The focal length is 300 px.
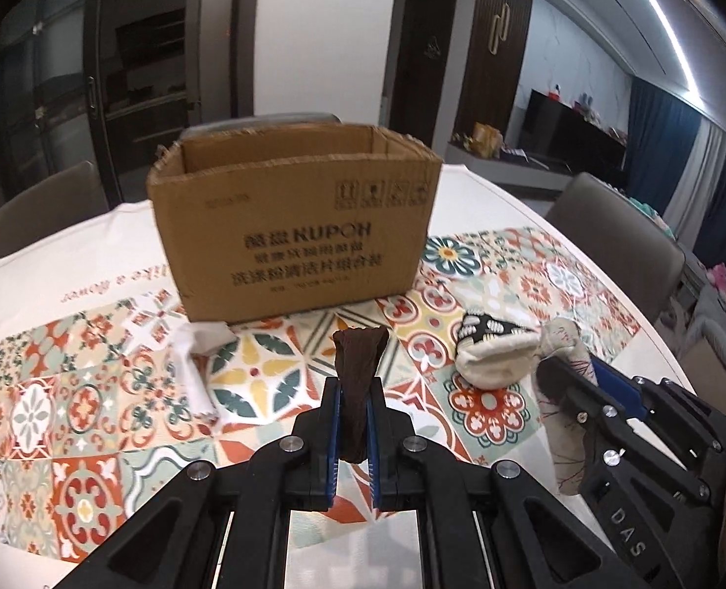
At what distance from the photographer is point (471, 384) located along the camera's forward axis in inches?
9.42

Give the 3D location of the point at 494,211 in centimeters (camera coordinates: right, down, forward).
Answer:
(26.1, -16.6, 54.5)

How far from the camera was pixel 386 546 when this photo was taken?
15.1 cm

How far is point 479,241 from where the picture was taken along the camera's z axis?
446 mm

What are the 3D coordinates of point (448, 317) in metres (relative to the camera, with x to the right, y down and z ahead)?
(0.092, 0.024, 0.317)

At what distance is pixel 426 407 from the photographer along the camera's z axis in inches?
9.29

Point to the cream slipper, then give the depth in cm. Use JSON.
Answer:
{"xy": [496, 363], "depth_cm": 24.9}

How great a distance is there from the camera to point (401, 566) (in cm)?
14.0

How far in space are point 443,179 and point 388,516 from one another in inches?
25.37

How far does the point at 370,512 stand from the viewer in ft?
0.557

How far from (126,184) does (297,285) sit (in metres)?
3.130

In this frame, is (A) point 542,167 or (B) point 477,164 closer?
(B) point 477,164

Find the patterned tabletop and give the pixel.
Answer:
(85, 407)

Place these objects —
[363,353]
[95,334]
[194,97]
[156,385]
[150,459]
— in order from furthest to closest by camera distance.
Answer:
1. [194,97]
2. [95,334]
3. [156,385]
4. [150,459]
5. [363,353]

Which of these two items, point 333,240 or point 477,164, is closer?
point 333,240

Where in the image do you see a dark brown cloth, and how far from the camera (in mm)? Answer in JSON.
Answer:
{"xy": [358, 368], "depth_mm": 113}

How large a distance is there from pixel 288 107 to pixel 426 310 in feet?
4.056

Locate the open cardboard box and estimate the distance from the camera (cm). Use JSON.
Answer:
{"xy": [296, 241], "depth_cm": 23.4}

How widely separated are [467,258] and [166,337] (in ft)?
1.264

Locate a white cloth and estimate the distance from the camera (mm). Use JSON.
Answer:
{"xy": [191, 378], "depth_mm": 188}

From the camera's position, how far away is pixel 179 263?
0.205m

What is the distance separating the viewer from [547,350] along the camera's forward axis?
12.8 centimetres
